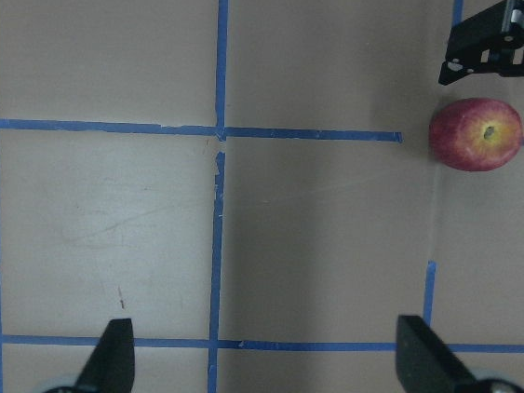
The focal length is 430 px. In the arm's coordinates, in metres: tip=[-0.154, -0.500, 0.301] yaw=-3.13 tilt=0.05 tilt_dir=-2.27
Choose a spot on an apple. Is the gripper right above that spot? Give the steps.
Apple: at (475, 134)
Going straight down, the gripper lands at: (233, 202)
Gap right in the image: about 0.225 m
Gap up in the image: about 0.067 m
Image right, in the arm's axes = (cos(yaw), sin(yaw)) = (cos(-3.13), sin(-3.13)) = (-1.000, -0.012)
Image up, in the arm's axes = (-sin(yaw), cos(yaw)) = (0.012, -1.000)
Move = gap right * image right + gap up * image up = 0.225 * (-1.000, -0.012) + 0.067 * (0.012, -1.000) = (-0.224, -0.070) m
New position = tip + move = (-0.154, -0.500) + (-0.224, -0.070) = (-0.378, -0.570) m
Length of the move = sqrt((-0.224)^2 + (-0.070)^2) = 0.235 m
Lined up (within 0.02 m)? 0.235 >= 0.02, so no
